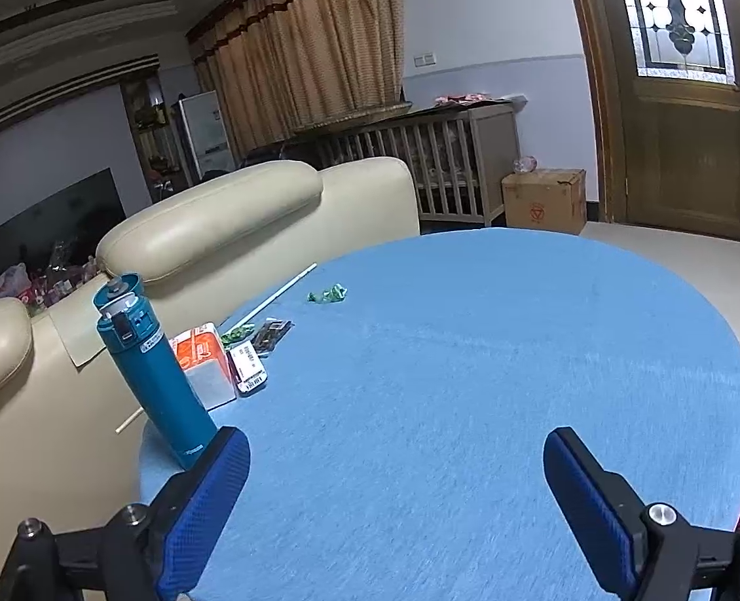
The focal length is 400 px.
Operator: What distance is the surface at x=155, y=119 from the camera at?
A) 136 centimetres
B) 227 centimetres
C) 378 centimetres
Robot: C)
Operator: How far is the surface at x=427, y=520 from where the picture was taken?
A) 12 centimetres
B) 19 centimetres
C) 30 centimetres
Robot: C)
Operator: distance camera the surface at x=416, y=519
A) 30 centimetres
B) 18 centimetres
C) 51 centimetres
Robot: A)
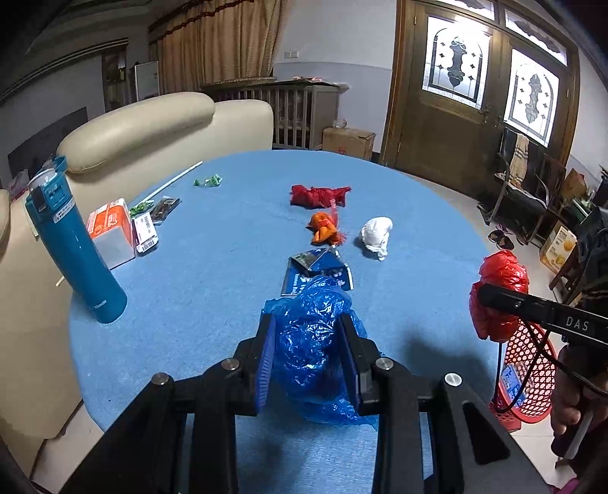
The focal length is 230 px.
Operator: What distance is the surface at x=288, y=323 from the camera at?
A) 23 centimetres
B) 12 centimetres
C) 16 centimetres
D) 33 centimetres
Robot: B)
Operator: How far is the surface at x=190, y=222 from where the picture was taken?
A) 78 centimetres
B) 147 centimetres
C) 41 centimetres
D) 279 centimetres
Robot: C)
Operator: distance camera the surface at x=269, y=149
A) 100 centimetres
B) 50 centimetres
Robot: A)
